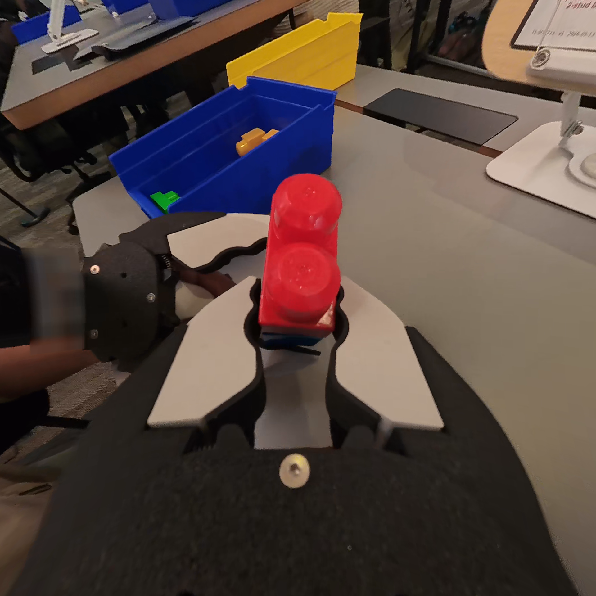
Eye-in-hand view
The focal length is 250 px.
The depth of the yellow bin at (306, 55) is 497 millimetres.
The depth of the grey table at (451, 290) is 270 millimetres.
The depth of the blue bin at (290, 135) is 329 millimetres.
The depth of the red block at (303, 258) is 86 millimetres.
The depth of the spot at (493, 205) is 320 millimetres.
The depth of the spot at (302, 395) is 242 millimetres.
